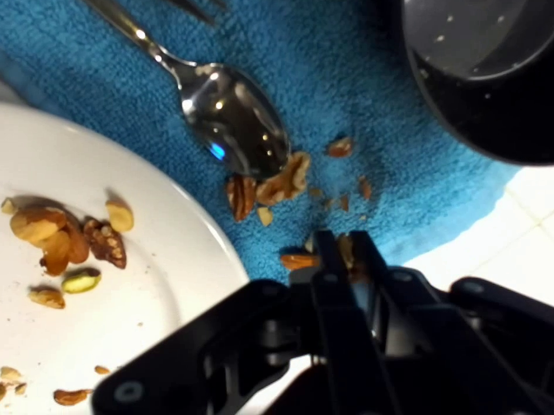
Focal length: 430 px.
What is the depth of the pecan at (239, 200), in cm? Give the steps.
Real span ≈ 2.0 cm
Edge pixels: (239, 221), (241, 175)
Span in pixels = √((241 − 239)² + (221 − 175)²) = 46 px
Distance = focal length × real span / span in pixels = 430 × 2.0 / 46 = 18.7 cm
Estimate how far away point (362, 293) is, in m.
0.14
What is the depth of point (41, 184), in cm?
15.8
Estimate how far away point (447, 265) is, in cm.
21.2
